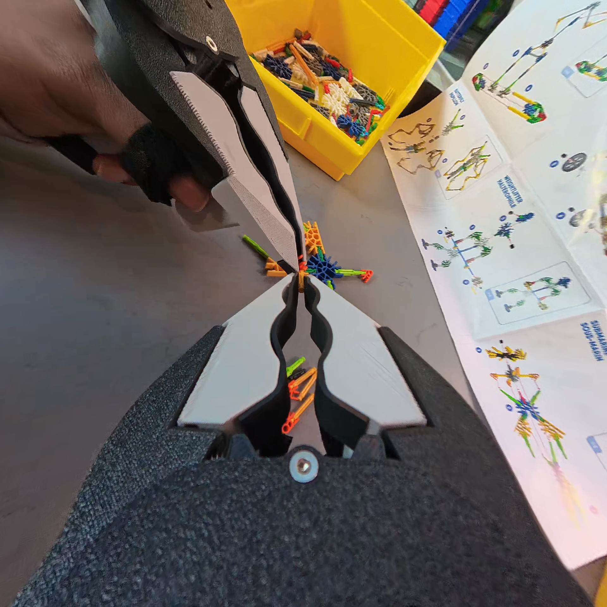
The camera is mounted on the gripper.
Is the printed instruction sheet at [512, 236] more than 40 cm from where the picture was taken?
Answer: No.
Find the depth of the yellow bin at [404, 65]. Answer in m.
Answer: Around 0.395 m.
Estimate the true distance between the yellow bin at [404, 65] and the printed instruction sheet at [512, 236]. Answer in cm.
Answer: The distance is about 32.1 cm.
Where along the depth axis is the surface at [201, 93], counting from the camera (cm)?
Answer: I'd estimate 10.7 cm.
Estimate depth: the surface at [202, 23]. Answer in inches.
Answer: About 4.4 in.
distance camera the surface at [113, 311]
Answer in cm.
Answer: Depth: 15.9 cm.
